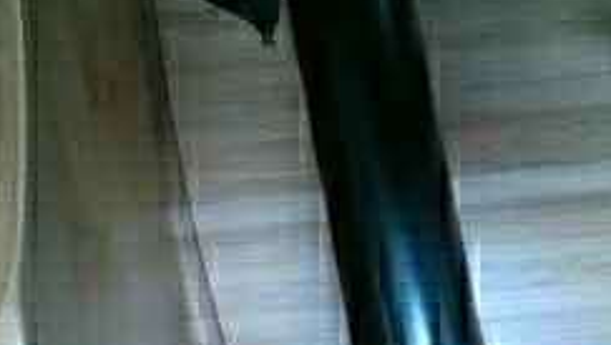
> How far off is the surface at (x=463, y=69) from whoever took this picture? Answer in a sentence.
From the viewpoint of this photo, the surface at (x=463, y=69) is 20 centimetres away.
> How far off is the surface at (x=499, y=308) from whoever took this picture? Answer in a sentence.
From the viewpoint of this photo, the surface at (x=499, y=308) is 19 centimetres away.
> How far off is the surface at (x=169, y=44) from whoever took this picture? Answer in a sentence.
From the viewpoint of this photo, the surface at (x=169, y=44) is 20 centimetres away.
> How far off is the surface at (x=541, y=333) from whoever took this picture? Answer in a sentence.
From the viewpoint of this photo, the surface at (x=541, y=333) is 19 centimetres away.
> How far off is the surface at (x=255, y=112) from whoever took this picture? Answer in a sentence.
From the viewpoint of this photo, the surface at (x=255, y=112) is 20 centimetres away.
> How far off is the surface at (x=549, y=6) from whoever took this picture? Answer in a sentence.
From the viewpoint of this photo, the surface at (x=549, y=6) is 20 centimetres away.
